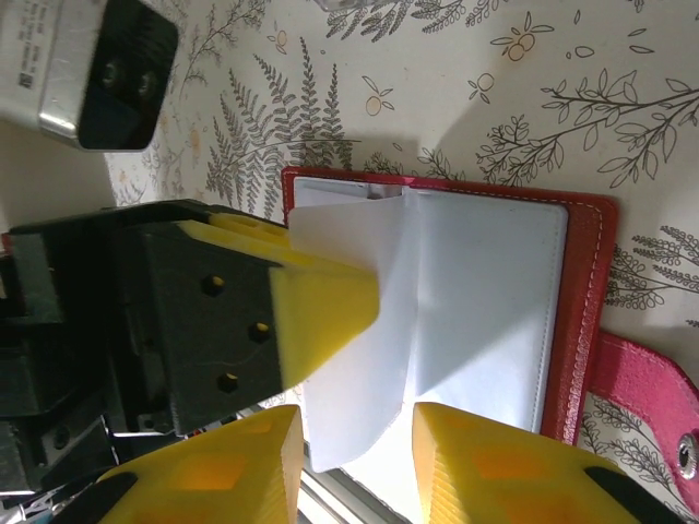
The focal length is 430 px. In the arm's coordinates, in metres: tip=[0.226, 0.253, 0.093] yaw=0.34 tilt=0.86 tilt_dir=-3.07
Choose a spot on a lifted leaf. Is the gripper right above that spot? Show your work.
Lifted leaf: at (360, 361)
Where the gripper would land: (521, 332)
Error right in the image ≈ -0.042 m
Error up in the image ≈ -0.015 m
Image right, in the arm's axes = (cos(yaw), sin(yaw)) = (cos(0.34), sin(0.34)) = (0.943, 0.333)
Image up, in the arm's axes = (-sin(yaw), cos(yaw)) = (-0.333, 0.943)
Move = error right × image right + error up × image up = -0.042 × (0.943, 0.333) + (-0.015) × (-0.333, 0.943) = (-0.035, -0.028) m
New position = tip + move = (0.226, 0.253) + (-0.035, -0.028) = (0.191, 0.225) m
Length of the move = √((-0.035)² + (-0.028)²) = 0.045 m
Lined up (within 0.02 m)? 0.045 ≥ 0.02, so no
